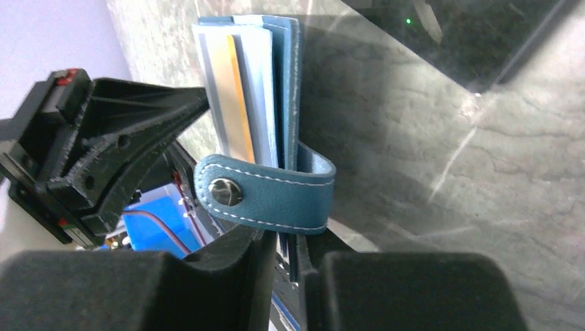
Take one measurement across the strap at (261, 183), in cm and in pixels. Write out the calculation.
Actual size ~ 4.2 cm
Opposite edges: (193, 175), (332, 192)
Apparent size = sqrt((332 - 193)**2 + (192 - 175)**2) = 140 px
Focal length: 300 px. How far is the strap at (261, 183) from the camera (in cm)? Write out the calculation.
Depth = focal length * actual size / apparent size = 300 * 4.2 / 140 = 9.0 cm
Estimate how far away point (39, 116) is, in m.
0.17
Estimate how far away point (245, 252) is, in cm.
7.6
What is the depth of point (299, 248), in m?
0.08
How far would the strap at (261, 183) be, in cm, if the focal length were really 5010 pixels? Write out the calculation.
Depth = focal length * actual size / apparent size = 5010 * 4.2 / 140 = 150.3 cm
